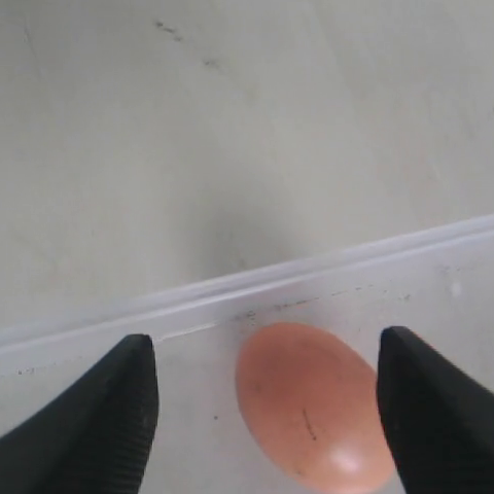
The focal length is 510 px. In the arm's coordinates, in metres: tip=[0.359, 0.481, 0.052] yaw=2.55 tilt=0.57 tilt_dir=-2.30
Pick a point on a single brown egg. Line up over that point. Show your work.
Single brown egg: at (311, 406)
Going straight down, the gripper lands at: (251, 361)
Offset right in the picture ~ 0.016 m
Offset up in the picture ~ -0.011 m
Picture right, in the arm's axes = (cos(yaw), sin(yaw)) = (cos(2.55), sin(2.55)) = (-0.830, 0.558)
Picture up, in the arm's axes = (-sin(yaw), cos(yaw)) = (-0.558, -0.830)
Move = offset right * picture right + offset up * picture up = 0.016 * (-0.830, 0.558) + (-0.011) * (-0.558, -0.830) = (-0.007, 0.018) m
Goal = tip + move = (0.359, 0.481) + (-0.007, 0.018) = (0.352, 0.499) m
Length of the move = sqrt((-0.007)**2 + 0.018**2) = 0.019 m
Lined up to begin with (within 0.02 m)? 0.019 < 0.02, so yes
